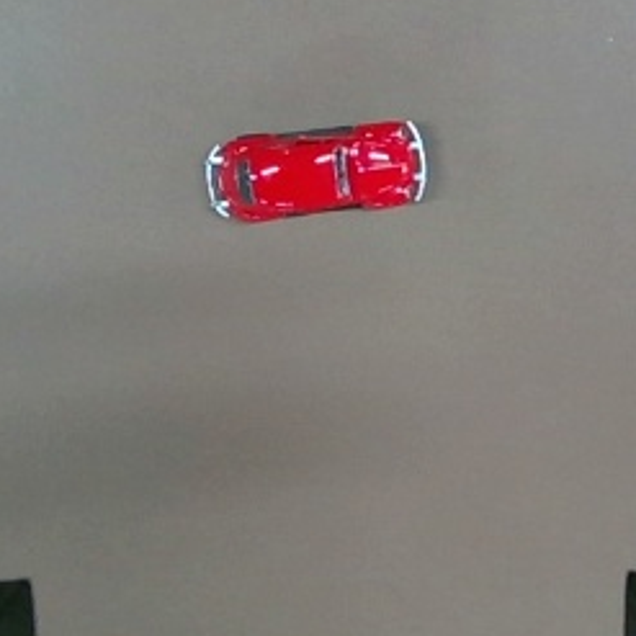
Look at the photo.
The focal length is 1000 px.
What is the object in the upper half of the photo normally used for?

Playing with or displaying

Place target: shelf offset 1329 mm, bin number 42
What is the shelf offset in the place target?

1329 mm

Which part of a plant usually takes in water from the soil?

The roots

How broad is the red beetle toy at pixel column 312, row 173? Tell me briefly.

Around 4 centimetres, I'd say.

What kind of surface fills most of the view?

A plain greyish-brown flat surface

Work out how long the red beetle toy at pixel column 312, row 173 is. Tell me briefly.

12 centimetres end to end.

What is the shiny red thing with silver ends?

It is a small toy car.

